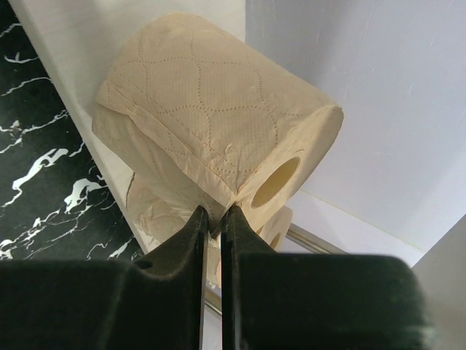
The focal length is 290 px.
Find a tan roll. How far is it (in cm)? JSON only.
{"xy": [243, 127], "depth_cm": 12.0}
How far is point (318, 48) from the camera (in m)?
0.396
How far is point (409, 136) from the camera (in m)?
0.410
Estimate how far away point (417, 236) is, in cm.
52.8
